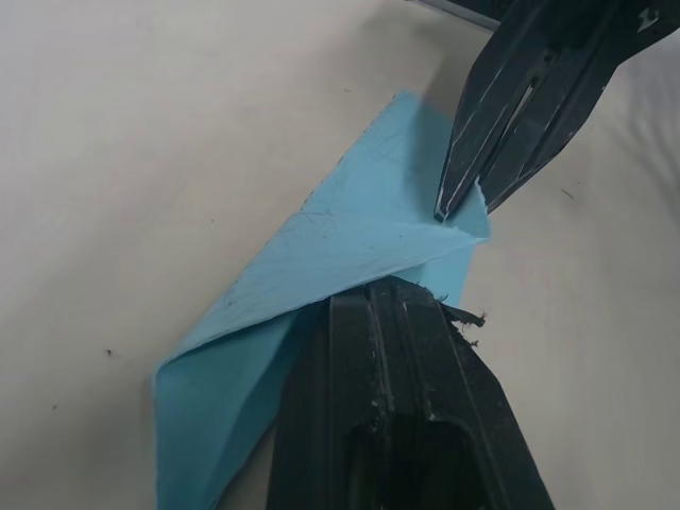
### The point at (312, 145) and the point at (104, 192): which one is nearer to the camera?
Pretty sure it's the point at (104, 192).

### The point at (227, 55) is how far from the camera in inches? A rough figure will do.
Maybe 5 inches.

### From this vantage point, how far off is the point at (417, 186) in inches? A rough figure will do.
The point at (417, 186) sits about 5 inches away.

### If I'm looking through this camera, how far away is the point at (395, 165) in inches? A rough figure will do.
That's 5 inches.

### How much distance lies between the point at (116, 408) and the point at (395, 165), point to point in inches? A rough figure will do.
About 4 inches apart.

